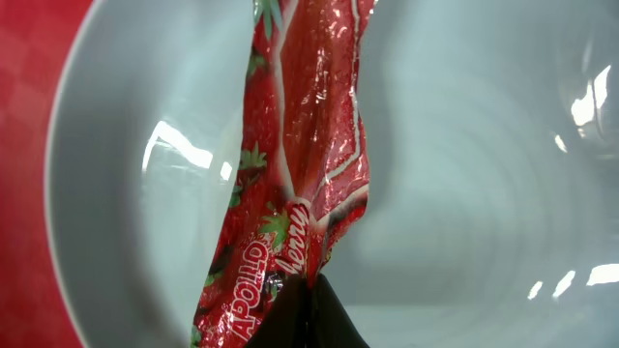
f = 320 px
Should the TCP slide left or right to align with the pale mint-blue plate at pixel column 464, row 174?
Right
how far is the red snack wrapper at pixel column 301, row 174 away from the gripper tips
37 millimetres
